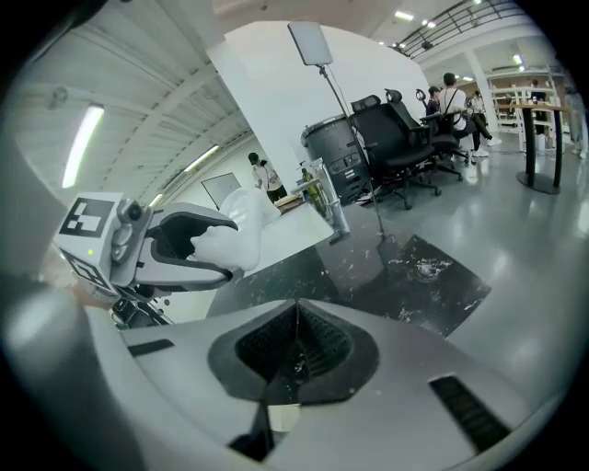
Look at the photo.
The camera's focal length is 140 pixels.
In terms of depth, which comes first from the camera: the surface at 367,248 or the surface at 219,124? The surface at 367,248 is closer to the camera.
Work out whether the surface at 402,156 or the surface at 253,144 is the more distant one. I'd go with the surface at 253,144.
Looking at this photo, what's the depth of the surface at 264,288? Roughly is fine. It's about 30 cm away.
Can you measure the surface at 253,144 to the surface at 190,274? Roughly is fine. approx 461 cm
